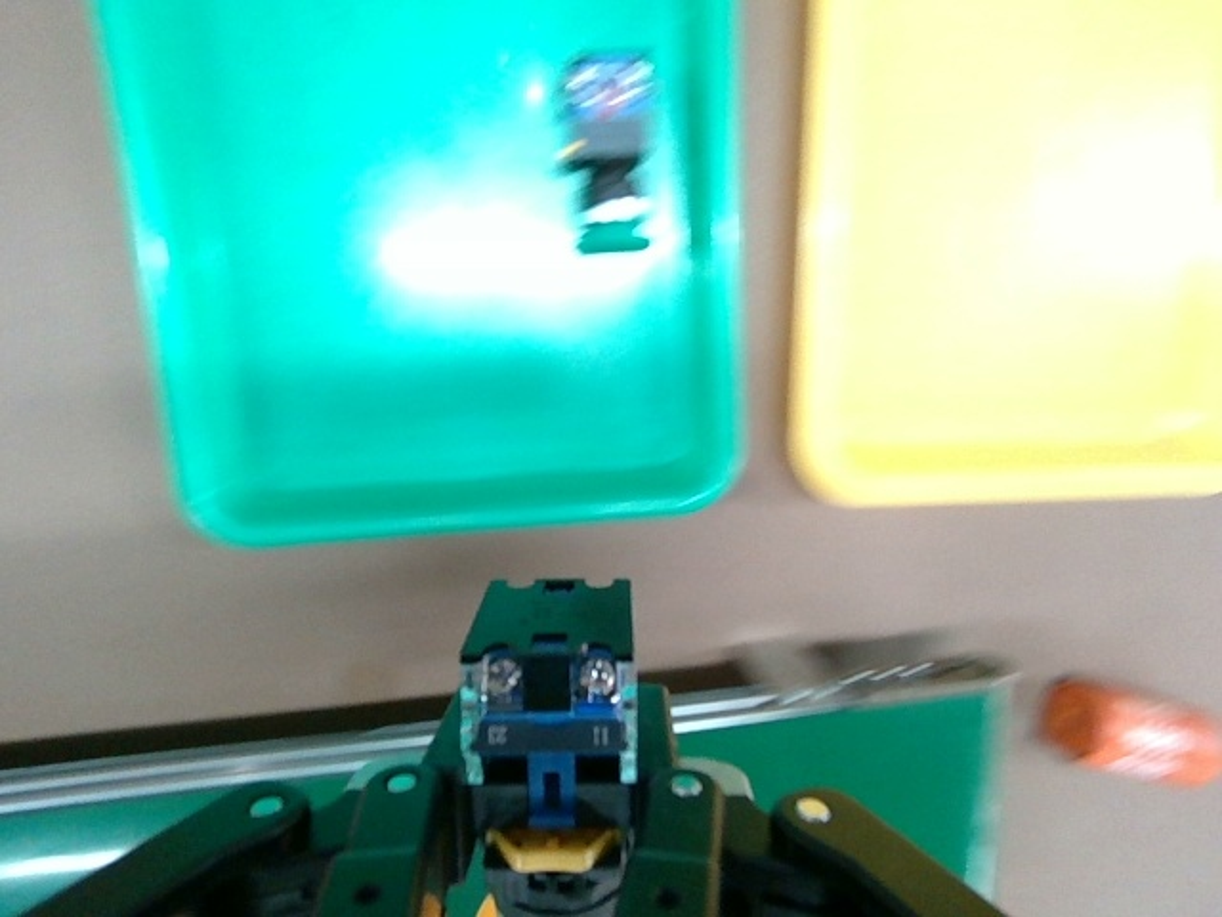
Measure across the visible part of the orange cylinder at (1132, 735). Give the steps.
True span ≈ 4.7 cm
Opposite edges: (1123, 773), (1143, 693)
Span in pixels = sqrt((1143 - 1123)^2 + (773 - 693)^2) = 82 px
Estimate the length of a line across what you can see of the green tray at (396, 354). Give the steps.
True span ≈ 25.2 cm
Opposite edges: (140, 272), (736, 267)
Span in pixels = sqrt((736 - 140)^2 + (272 - 267)^2) = 596 px
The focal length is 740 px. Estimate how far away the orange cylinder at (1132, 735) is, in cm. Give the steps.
Distance = focal length * true span / span in pixels = 740 * 4.7 / 82 = 42.4 cm
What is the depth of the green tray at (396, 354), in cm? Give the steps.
Distance = focal length * true span / span in pixels = 740 * 25.2 / 596 = 31.3 cm
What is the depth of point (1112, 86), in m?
0.358
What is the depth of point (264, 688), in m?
0.368
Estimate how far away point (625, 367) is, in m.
0.356
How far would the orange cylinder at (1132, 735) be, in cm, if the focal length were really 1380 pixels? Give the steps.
Distance = focal length * true span / span in pixels = 1380 * 4.7 / 82 = 79.1 cm
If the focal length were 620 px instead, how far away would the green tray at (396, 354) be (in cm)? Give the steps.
Distance = focal length * true span / span in pixels = 620 * 25.2 / 596 = 26.2 cm
